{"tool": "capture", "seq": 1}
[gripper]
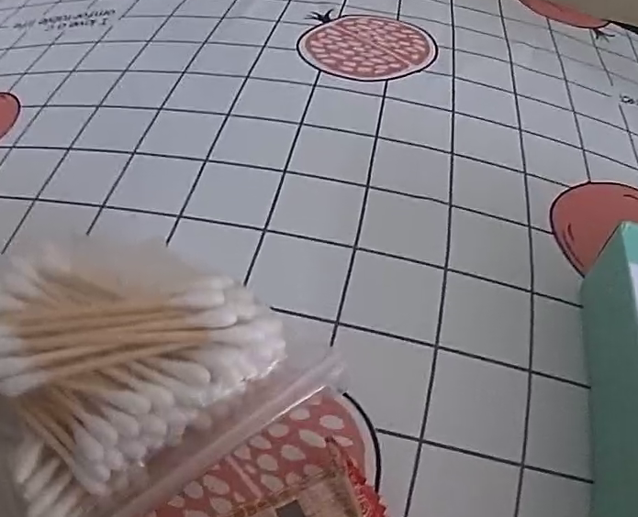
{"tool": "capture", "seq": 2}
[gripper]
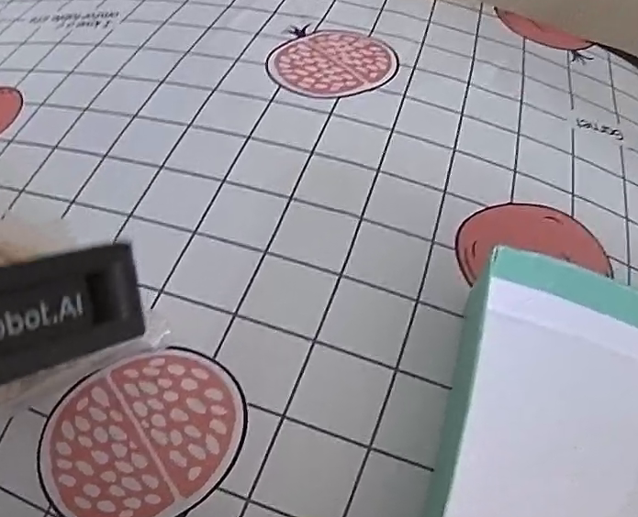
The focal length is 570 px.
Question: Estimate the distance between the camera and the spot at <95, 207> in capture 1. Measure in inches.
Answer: 7.3 in

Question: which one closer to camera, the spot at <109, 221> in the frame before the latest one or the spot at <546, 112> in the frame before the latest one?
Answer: the spot at <109, 221> in the frame before the latest one

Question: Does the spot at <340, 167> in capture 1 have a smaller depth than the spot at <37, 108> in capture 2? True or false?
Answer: true

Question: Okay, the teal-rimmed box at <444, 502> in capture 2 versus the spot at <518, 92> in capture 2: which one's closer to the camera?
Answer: the teal-rimmed box at <444, 502> in capture 2

